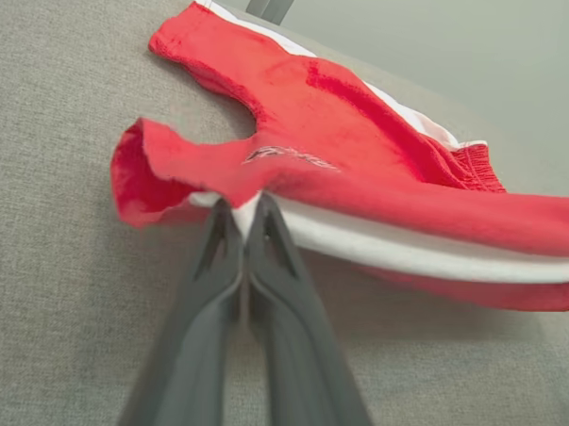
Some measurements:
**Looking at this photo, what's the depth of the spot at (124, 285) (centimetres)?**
20.3 centimeters.

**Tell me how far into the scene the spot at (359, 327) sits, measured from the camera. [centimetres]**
26.5 centimeters.

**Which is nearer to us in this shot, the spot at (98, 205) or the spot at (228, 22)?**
The spot at (98, 205).

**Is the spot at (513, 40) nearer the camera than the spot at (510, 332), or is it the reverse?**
The spot at (510, 332).

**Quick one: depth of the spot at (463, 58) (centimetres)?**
97.2 centimeters.

